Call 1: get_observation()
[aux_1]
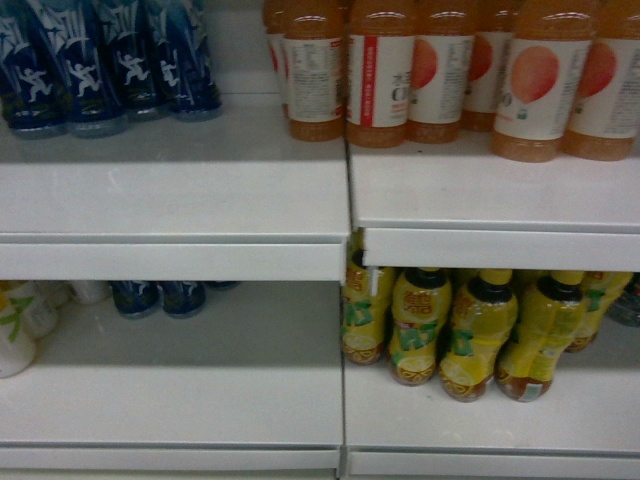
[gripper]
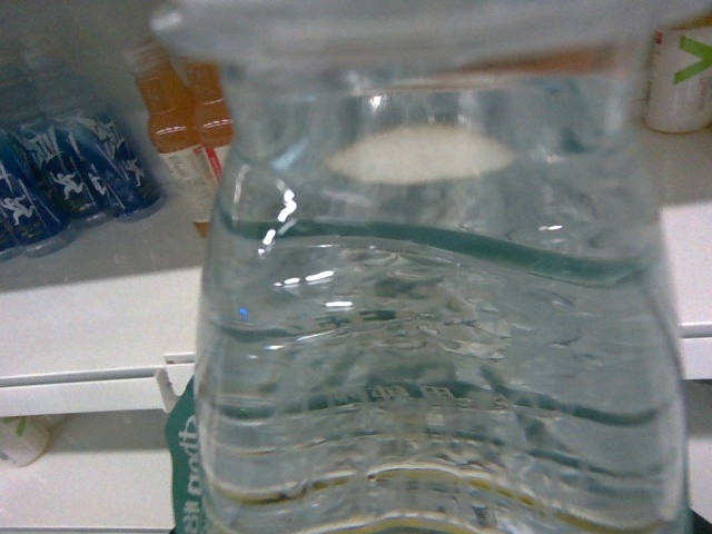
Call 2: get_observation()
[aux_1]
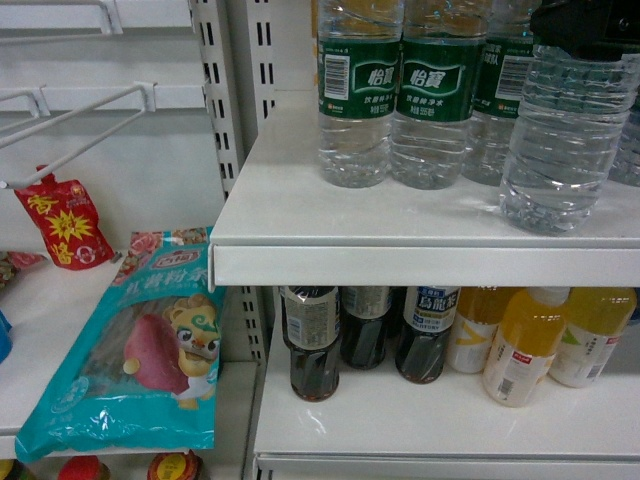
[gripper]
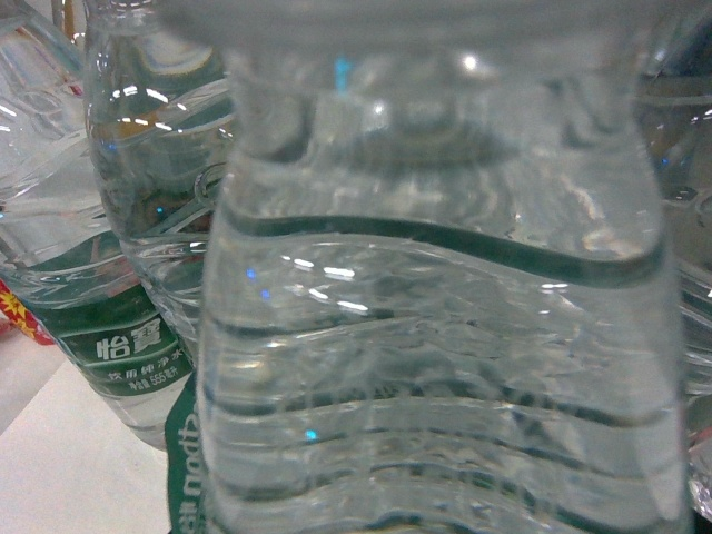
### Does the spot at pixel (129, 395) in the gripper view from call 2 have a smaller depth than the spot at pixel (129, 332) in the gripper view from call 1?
yes

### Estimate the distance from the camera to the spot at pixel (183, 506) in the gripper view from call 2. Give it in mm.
88 mm

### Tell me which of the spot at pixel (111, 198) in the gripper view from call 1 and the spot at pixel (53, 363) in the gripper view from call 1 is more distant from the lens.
the spot at pixel (111, 198) in the gripper view from call 1

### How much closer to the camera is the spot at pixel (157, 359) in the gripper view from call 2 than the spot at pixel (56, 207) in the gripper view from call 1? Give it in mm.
405 mm

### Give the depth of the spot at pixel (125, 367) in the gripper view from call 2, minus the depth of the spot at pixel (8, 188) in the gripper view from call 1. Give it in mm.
-354 mm

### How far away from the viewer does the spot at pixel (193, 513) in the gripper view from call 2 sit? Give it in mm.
88 mm

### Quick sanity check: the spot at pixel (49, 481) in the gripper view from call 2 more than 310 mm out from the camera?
no

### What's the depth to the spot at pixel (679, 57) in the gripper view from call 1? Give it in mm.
420 mm

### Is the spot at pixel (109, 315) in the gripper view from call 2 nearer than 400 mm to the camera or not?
yes

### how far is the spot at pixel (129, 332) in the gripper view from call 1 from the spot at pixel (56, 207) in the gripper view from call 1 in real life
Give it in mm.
309 mm

